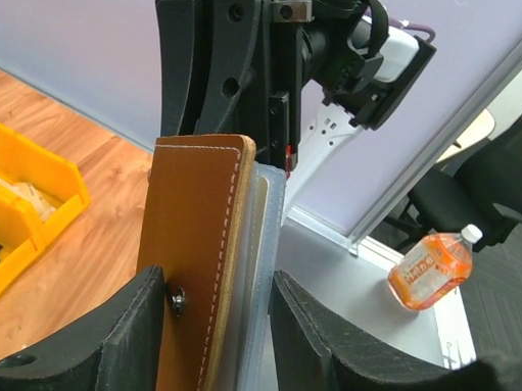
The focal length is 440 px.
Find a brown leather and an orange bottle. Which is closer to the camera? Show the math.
Brown leather: at (201, 164), depth ≈ 13.8 cm
Orange bottle: at (433, 270), depth ≈ 82.8 cm
Compare the depths: 13.8 < 82.8
Closer: brown leather
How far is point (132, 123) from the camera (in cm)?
98.0
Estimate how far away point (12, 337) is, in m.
0.532
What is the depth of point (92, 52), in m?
0.909
